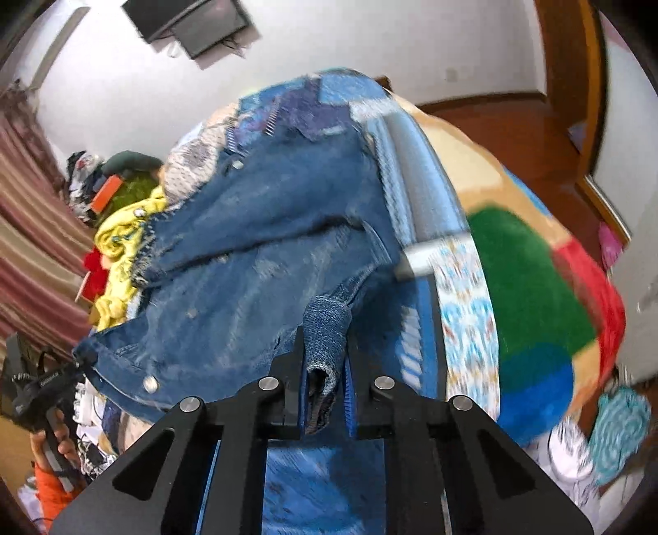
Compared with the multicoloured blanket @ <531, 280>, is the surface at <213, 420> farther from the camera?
no
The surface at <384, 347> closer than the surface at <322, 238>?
yes
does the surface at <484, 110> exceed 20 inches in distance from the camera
yes
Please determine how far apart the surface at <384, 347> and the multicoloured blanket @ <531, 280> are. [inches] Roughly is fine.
5 inches
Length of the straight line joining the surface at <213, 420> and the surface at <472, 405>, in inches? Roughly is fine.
3 inches
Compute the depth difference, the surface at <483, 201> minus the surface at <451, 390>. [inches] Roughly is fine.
3 inches
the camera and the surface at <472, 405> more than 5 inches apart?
no
